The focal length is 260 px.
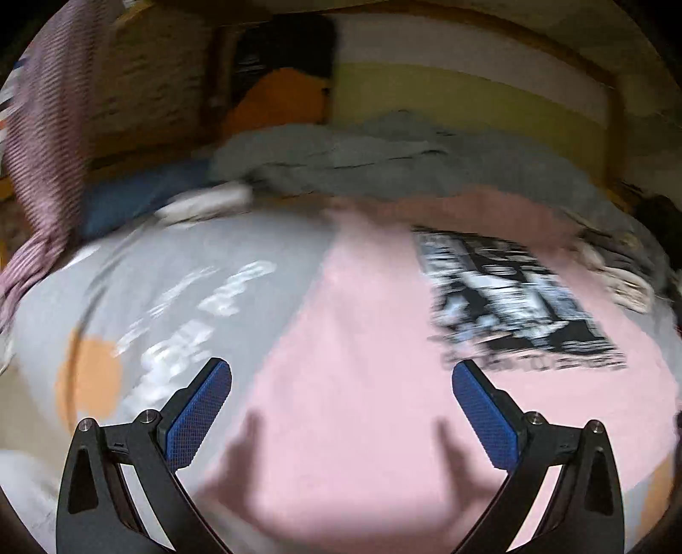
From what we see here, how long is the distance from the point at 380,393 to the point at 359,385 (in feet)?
0.05

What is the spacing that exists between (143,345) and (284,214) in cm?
37.1

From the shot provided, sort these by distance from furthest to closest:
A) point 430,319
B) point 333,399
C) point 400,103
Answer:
point 400,103 > point 430,319 > point 333,399

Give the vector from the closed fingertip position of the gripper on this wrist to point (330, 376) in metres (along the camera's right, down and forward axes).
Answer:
(-0.006, 0.027, 0.038)

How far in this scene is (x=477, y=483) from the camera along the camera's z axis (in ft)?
0.33

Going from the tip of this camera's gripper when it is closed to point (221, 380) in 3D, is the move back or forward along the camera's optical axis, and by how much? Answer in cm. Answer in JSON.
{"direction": "back", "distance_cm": 3.6}

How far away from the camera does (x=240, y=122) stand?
82.6 cm

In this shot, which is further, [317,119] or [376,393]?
[317,119]

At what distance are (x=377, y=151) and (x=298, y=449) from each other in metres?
0.71

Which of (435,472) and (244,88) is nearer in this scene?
(435,472)

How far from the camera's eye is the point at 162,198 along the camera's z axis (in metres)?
0.51

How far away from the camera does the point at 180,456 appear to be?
55mm

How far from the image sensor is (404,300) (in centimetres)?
25.4

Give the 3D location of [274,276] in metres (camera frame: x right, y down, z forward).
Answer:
(-0.071, -0.009, 0.278)

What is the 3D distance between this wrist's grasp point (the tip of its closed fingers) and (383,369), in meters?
0.06

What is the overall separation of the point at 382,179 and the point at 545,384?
58.6 centimetres

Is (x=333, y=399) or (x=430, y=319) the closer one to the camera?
(x=333, y=399)

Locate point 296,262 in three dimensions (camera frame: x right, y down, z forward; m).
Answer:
(-0.053, -0.027, 0.312)

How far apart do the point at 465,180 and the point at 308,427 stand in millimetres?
621

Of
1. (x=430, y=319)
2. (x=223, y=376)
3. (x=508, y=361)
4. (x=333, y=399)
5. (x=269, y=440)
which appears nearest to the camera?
(x=223, y=376)

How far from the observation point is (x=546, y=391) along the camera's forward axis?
0.15 m

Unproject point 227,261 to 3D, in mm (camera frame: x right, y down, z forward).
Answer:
(-139, -29, 301)

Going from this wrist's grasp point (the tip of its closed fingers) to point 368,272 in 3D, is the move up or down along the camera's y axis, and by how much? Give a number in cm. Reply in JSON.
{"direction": "up", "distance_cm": 4.8}

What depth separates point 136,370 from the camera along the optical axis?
14.7cm

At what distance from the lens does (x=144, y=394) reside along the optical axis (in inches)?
5.26

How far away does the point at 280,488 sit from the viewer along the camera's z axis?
10.0 centimetres

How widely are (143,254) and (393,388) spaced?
1.206 feet
